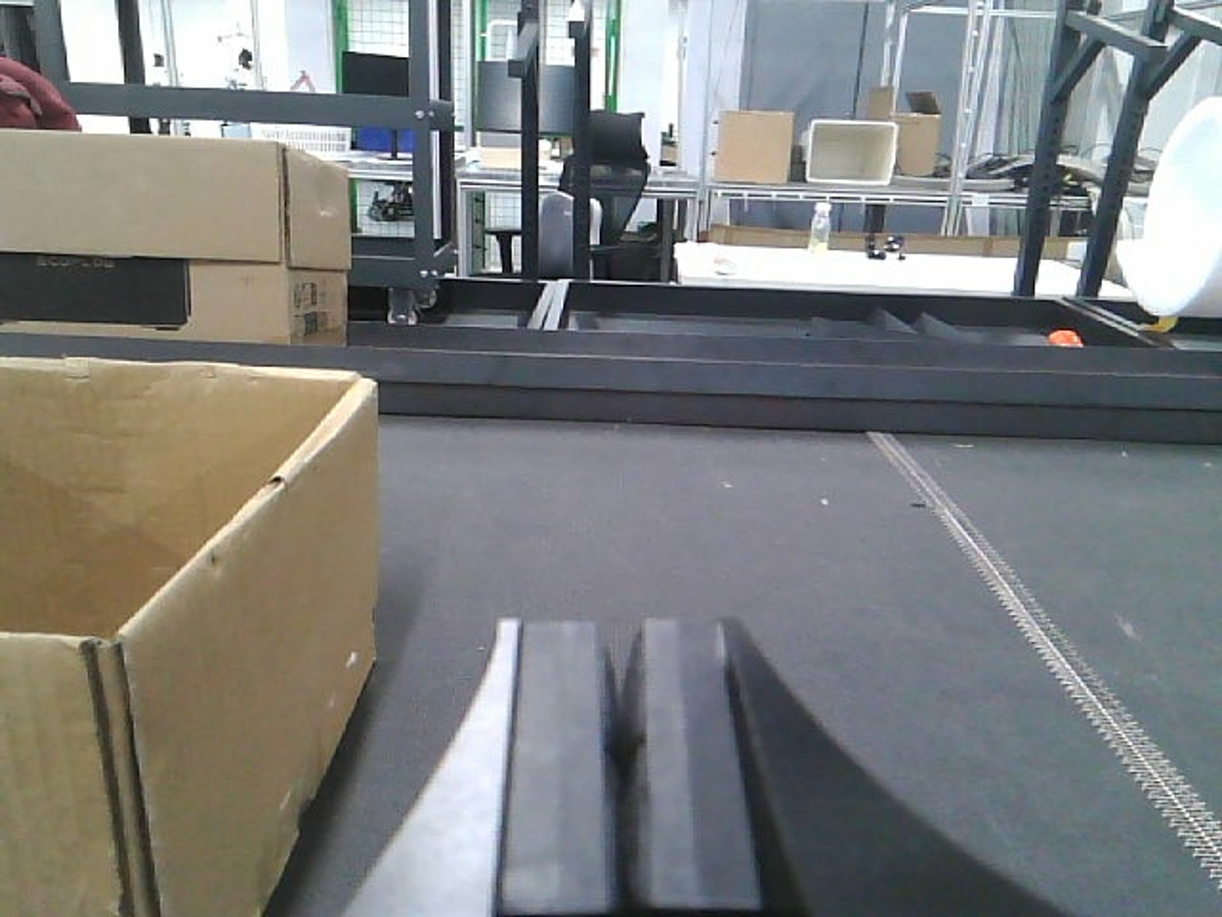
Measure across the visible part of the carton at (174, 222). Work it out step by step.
Actual span ≈ 22.3 cm
Edge pixels: (169, 336), (178, 137)
Apparent span = √((178 - 169)² + (336 - 137)²) = 199 px
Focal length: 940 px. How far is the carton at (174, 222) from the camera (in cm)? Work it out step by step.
Distance from the camera = focal length · actual span / apparent span = 940 · 22.3 / 199 = 105.3 cm
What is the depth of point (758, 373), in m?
1.04
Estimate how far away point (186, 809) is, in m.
0.32
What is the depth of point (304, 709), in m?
0.45
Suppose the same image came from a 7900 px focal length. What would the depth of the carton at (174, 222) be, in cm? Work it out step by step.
Distance from the camera = focal length · actual span / apparent span = 7900 · 22.3 / 199 = 885.3 cm
